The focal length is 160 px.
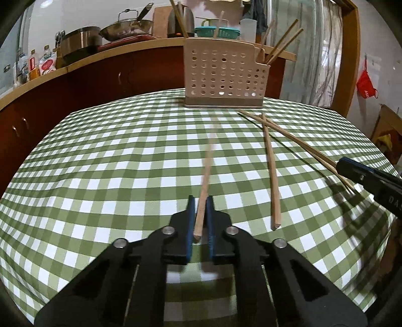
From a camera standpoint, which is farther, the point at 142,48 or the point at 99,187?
the point at 142,48

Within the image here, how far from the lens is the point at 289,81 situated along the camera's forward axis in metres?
1.30

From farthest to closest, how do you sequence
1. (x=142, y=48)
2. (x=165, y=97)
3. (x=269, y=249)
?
(x=142, y=48)
(x=165, y=97)
(x=269, y=249)

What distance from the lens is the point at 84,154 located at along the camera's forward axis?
0.18 m

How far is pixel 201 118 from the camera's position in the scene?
0.864ft

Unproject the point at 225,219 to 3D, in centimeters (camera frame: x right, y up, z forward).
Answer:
(1.6, -3.6, 9.3)

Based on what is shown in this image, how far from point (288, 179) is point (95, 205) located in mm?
204

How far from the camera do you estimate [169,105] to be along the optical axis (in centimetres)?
31.8

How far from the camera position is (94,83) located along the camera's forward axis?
54.0cm

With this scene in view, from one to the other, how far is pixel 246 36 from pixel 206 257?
109.0 cm

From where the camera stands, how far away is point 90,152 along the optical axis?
7.32 inches

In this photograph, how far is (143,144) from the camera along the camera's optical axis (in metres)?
0.20

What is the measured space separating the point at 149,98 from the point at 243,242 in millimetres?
390

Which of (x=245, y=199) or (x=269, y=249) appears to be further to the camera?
(x=245, y=199)

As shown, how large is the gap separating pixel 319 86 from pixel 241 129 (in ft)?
6.39

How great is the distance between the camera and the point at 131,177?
0.495ft

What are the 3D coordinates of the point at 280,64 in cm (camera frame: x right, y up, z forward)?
(37.8, 46.2, 54.8)
